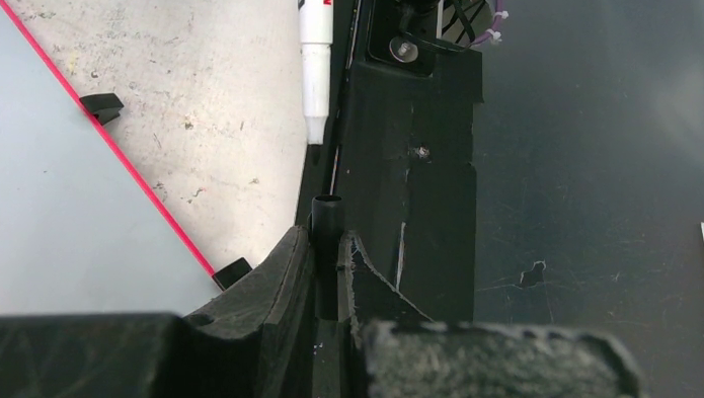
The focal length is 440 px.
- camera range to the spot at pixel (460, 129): 42.7 cm
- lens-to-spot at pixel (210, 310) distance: 8.0 cm
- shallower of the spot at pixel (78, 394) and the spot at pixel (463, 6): The spot at pixel (78, 394)
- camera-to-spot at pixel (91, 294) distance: 21.8 cm
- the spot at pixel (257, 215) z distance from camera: 34.4 cm
